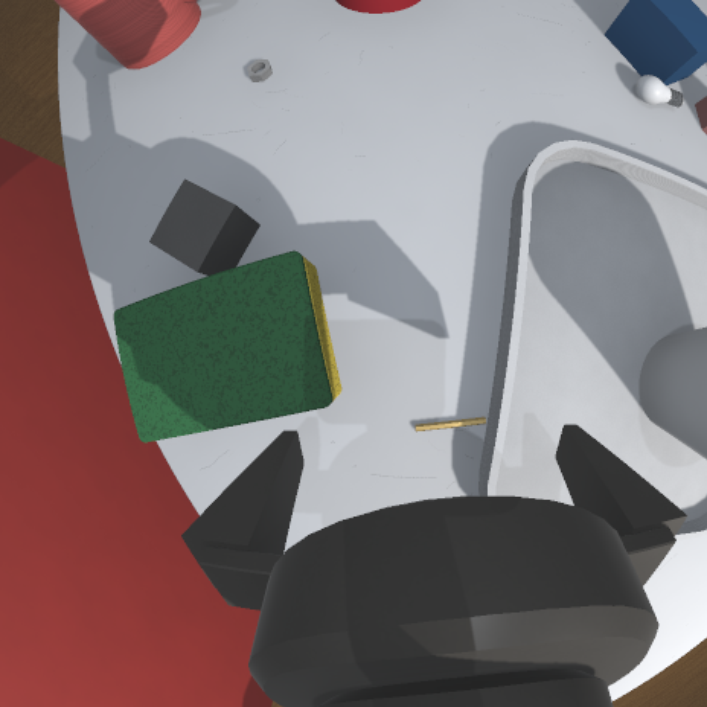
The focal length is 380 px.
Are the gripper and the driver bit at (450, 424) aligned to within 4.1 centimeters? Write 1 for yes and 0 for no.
1
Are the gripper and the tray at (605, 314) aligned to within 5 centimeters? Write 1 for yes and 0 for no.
0
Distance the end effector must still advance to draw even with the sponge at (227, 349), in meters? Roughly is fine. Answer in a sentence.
The fingertips would draw even with the sponge at (227, 349) after a forward move of 0.03 meters.
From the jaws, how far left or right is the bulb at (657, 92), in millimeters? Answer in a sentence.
The sideways correction needed to align the end effector with the bulb at (657, 92) is 146 millimeters right.
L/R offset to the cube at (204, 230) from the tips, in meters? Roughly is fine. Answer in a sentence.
The lateral shift required before the jaws line up with the cube at (204, 230) is 0.10 meters left.
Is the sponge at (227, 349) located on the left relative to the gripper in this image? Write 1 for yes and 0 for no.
1
